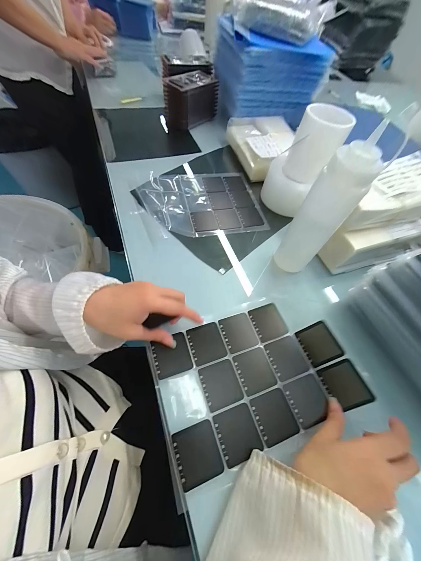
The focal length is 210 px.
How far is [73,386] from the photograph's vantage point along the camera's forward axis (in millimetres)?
333

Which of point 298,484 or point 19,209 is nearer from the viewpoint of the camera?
point 298,484

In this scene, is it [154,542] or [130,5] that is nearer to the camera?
[154,542]

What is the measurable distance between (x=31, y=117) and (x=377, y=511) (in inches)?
60.54

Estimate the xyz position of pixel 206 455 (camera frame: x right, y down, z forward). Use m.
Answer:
(-0.004, 0.207, 0.242)

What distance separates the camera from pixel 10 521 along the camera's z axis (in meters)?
0.171

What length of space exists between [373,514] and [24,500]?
31.5 centimetres

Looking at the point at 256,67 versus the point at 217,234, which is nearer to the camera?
the point at 217,234

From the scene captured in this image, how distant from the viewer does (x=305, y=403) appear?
0.278 metres

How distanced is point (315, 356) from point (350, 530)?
0.561 feet

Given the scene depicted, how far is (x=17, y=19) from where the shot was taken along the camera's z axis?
21.34 inches

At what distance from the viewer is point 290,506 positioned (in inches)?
7.27

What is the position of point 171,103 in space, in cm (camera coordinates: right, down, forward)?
(-11.0, -50.0, 61.2)

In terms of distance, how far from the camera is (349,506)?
179 mm

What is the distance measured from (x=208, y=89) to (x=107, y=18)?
0.857 metres

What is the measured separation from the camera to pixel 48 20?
2.129 feet

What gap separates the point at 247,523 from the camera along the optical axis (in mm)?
194

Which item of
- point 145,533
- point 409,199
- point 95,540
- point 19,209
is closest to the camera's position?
point 95,540

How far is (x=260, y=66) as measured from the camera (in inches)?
20.68

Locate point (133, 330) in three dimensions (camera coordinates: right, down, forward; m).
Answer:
(-0.096, 0.064, 0.261)

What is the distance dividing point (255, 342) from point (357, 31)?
56.84 inches

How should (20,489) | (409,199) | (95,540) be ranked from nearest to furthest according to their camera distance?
(20,489), (95,540), (409,199)

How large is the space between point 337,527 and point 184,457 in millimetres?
153
